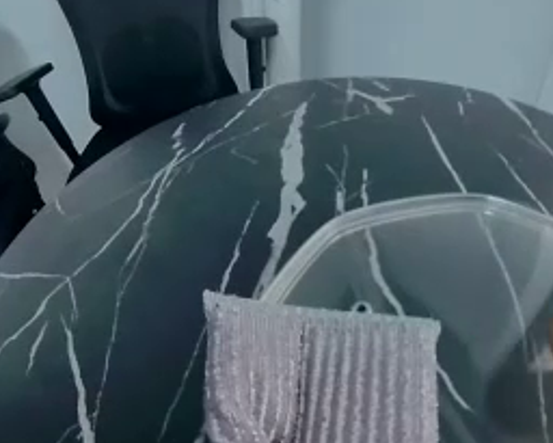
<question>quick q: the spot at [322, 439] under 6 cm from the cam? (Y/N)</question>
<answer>N</answer>
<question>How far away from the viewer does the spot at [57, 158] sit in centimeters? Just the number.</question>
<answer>106.8</answer>
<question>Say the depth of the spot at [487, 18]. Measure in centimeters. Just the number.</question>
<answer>51.0</answer>
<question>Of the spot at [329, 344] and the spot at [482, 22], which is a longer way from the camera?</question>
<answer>spot at [482, 22]</answer>
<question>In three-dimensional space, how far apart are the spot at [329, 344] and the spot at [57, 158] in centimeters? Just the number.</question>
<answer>129.7</answer>
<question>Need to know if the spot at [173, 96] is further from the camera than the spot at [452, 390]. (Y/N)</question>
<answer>Y</answer>
